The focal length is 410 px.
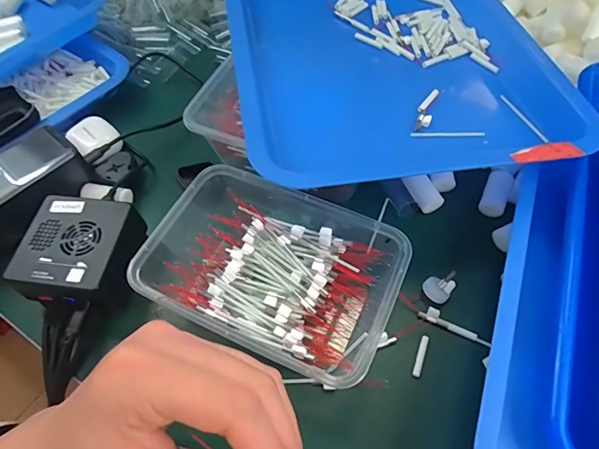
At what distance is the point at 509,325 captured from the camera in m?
0.259

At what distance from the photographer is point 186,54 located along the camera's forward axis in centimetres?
48.9

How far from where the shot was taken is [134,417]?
5.32 inches

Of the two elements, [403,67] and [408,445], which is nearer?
[408,445]

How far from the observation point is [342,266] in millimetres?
303

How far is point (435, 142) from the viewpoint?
1.080ft

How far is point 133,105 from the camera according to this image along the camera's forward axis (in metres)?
0.475

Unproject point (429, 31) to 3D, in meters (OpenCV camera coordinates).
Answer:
(0.130, -0.193, 0.414)

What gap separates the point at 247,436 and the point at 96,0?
485 mm

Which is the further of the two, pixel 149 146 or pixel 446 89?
pixel 149 146

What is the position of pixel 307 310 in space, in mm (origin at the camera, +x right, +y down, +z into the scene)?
(6, 62, 299)

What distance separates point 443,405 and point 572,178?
19.1cm

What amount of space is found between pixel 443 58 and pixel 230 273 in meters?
0.283

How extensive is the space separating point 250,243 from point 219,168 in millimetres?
63

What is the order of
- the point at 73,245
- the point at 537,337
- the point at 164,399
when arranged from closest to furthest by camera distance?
1. the point at 164,399
2. the point at 537,337
3. the point at 73,245

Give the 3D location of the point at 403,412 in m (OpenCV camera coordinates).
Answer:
(0.073, 0.131, 0.289)

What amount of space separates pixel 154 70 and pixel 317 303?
34.3cm

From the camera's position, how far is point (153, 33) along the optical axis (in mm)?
511

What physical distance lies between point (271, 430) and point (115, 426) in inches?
2.03

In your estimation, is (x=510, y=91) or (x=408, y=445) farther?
(x=510, y=91)

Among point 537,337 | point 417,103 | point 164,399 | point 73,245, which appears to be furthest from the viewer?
point 417,103

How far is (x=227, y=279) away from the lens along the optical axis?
301mm

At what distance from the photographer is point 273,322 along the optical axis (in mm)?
290
